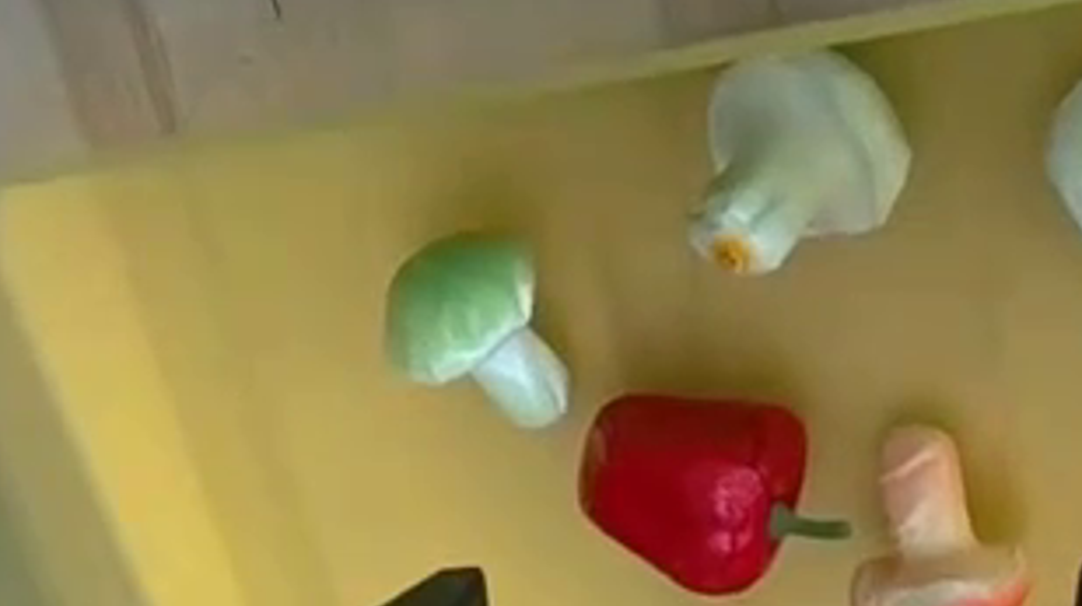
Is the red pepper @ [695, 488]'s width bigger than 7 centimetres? No
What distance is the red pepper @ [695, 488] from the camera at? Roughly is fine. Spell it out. Eighteen centimetres
